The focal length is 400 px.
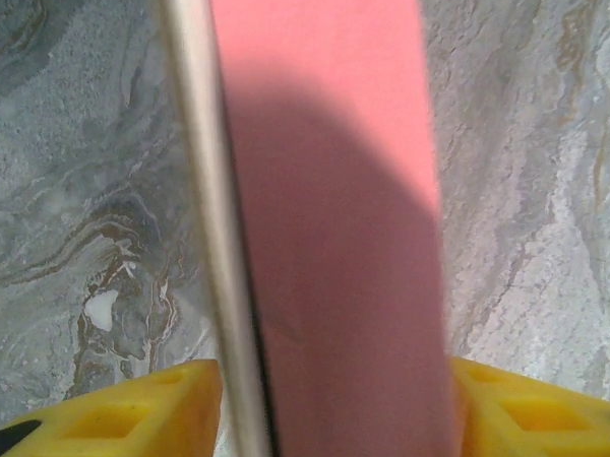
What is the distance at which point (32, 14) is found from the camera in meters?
0.23

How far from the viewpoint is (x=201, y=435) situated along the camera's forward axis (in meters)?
0.08

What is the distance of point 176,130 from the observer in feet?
0.69

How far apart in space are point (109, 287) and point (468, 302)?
0.18m

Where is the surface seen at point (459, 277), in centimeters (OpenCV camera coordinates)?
(7.1, 2.3, 18.1)

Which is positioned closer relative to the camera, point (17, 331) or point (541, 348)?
point (541, 348)

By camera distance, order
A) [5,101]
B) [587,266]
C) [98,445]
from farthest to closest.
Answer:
[5,101] > [587,266] > [98,445]

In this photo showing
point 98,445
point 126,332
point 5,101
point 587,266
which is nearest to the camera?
point 98,445

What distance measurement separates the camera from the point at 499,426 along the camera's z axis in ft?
0.19

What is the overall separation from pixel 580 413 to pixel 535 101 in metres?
0.16

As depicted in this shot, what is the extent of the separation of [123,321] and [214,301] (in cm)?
5.1

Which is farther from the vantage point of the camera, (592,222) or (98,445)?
(592,222)

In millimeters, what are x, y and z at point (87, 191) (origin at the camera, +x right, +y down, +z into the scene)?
(-117, -20, 218)

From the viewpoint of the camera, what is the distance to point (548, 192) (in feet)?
0.58

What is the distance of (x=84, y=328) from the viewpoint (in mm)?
214

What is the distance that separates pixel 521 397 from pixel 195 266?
0.543 ft

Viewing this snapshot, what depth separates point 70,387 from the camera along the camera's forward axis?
0.21 m

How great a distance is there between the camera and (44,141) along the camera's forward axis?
0.735 feet

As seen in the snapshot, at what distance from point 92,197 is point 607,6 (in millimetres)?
268

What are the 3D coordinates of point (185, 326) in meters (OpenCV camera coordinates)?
(-0.060, 0.050, 0.204)

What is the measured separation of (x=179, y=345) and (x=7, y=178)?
0.451 ft

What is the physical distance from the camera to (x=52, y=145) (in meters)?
0.22
